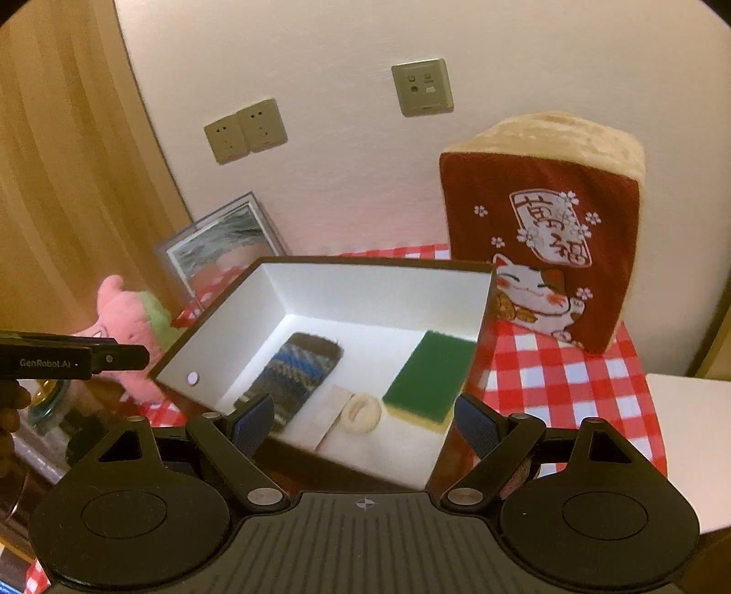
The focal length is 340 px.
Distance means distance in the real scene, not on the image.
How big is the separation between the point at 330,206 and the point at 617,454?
24.63 inches

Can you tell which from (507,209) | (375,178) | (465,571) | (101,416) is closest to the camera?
(465,571)

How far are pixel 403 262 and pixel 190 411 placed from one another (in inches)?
11.79

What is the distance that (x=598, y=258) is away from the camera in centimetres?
27.7

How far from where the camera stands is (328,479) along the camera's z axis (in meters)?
0.253

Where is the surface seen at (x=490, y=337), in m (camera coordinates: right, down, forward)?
(0.129, 0.022, 0.335)

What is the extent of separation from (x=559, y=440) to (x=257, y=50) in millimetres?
659

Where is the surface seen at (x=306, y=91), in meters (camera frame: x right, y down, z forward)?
(-0.098, -0.381, 0.484)

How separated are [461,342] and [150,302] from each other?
0.484 metres

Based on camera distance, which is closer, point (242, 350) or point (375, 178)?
point (242, 350)

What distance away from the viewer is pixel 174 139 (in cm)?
57.8

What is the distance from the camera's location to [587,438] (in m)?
0.070

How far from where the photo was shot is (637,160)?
236mm

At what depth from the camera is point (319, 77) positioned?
0.465 m

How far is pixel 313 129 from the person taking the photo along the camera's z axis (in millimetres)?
531

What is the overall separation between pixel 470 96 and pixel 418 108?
3.43 inches

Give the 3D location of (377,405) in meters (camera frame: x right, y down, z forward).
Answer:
(0.014, 0.100, 0.375)

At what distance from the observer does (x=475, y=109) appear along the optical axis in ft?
1.469

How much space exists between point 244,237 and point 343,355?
328 millimetres

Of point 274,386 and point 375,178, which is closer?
point 274,386

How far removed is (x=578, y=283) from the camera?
312 mm

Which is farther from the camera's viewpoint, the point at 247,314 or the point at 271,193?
the point at 271,193

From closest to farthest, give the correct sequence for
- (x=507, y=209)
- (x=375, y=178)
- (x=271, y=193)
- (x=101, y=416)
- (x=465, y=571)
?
(x=465, y=571) < (x=507, y=209) < (x=101, y=416) < (x=375, y=178) < (x=271, y=193)
